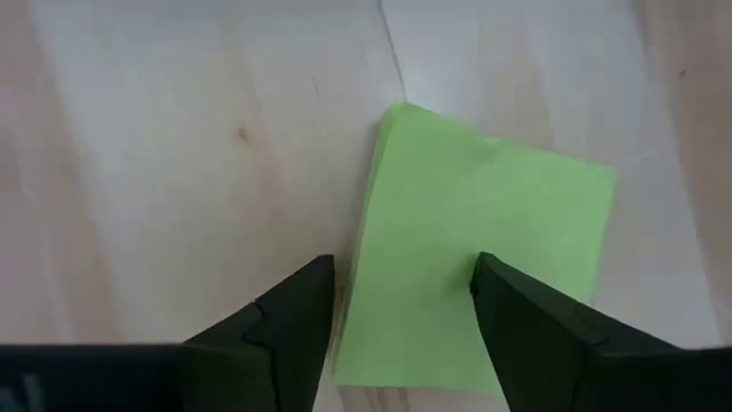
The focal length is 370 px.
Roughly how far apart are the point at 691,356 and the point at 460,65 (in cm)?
9.6

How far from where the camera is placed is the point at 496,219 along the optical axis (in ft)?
0.368

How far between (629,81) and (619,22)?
0.020 m

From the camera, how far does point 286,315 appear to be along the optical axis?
6.9 cm

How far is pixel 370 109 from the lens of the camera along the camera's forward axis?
0.113m

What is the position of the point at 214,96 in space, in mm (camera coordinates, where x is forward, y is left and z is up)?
(107, 45, 32)

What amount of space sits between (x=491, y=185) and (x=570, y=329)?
5.4 centimetres

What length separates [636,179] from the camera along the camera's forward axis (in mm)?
124

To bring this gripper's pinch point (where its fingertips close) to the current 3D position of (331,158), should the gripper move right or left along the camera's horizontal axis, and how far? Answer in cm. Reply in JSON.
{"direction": "left", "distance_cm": 2.2}

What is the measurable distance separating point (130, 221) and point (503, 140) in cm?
11.4

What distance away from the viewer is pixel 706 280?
12.8cm

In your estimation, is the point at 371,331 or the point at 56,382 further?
the point at 371,331

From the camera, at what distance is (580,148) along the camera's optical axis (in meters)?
0.121

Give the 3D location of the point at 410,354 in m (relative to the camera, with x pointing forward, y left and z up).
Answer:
(0.109, -0.012, -0.043)

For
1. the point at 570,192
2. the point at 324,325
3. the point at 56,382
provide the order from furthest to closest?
the point at 570,192 → the point at 324,325 → the point at 56,382

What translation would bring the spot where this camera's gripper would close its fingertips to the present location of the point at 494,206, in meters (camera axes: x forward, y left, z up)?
(0.003, -0.027, 0.019)

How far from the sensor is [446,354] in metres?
0.111

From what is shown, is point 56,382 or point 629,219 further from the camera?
point 629,219

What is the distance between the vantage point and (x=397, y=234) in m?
0.107

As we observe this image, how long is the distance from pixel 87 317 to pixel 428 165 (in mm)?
106

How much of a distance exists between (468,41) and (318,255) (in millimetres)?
81

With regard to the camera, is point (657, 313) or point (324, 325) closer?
point (324, 325)

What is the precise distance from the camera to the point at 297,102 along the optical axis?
0.110 meters

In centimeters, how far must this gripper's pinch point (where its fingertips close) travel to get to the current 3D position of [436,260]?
0.9

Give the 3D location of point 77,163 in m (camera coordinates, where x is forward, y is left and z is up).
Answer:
(0.103, 0.082, 0.013)

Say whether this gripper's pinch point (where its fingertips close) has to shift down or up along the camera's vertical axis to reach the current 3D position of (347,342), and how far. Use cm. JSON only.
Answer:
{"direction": "down", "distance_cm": 2.0}

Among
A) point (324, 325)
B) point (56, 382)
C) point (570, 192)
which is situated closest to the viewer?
point (56, 382)
